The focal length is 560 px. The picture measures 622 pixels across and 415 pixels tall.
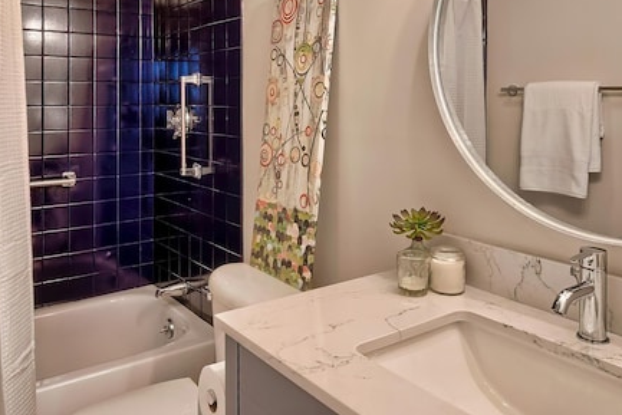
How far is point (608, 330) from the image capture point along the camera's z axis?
1113 mm

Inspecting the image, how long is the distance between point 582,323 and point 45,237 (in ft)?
7.81

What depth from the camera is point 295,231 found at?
1774 millimetres

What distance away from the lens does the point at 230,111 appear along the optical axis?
7.41 ft

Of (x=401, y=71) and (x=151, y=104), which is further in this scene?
(x=151, y=104)

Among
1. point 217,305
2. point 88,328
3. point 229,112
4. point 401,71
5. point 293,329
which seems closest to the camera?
point 293,329

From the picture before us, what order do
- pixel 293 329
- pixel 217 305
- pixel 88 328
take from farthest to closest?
pixel 88 328, pixel 217 305, pixel 293 329

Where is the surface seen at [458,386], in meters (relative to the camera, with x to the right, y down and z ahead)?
(0.30, 0.36, 1.18)

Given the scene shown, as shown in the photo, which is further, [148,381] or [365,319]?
[148,381]

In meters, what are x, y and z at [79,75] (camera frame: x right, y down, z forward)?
(-1.11, -0.63, 2.61)

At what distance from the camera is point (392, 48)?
1.50 m

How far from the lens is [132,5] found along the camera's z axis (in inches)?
108

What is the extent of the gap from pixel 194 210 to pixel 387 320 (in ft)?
5.22

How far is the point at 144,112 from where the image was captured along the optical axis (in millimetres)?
2853

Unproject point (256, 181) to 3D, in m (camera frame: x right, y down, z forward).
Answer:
(-0.21, -0.10, 2.15)

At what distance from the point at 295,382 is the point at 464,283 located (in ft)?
1.87

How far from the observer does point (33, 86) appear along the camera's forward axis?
2.50 meters

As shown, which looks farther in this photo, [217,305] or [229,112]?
[229,112]

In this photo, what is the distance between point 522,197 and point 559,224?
11 centimetres

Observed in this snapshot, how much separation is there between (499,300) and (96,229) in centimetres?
213

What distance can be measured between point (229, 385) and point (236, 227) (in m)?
1.16

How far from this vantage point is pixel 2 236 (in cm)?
164

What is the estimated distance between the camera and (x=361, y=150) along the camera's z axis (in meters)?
1.64
